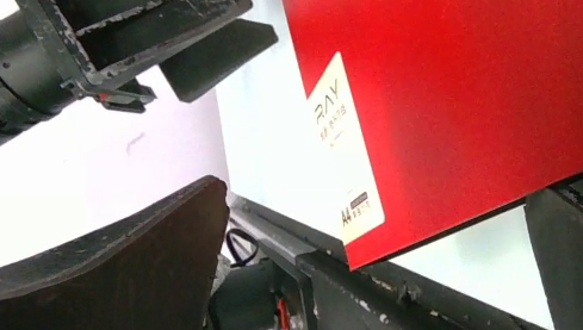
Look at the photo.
Q: Could you tell me how far apart point (140,70) and point (41,42) really are?
A: Approx. 1.8 inches.
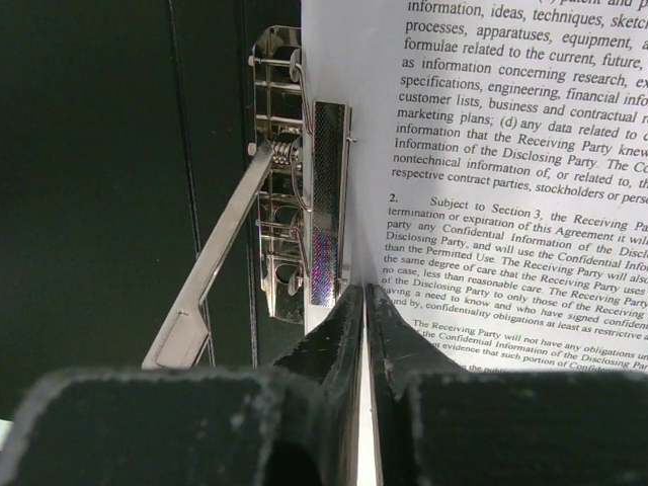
Q: Could you tell me how far apart point (372,160) and point (512,360) really are?
A: Approx. 3.6 inches.
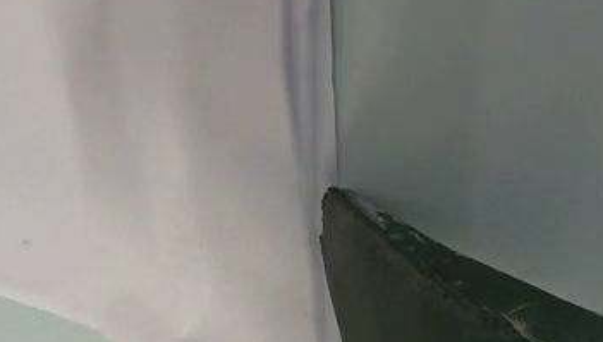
Q: Could you tell me how far apart point (327,33) and point (292,54) really are?
A: Approx. 0.3 inches.
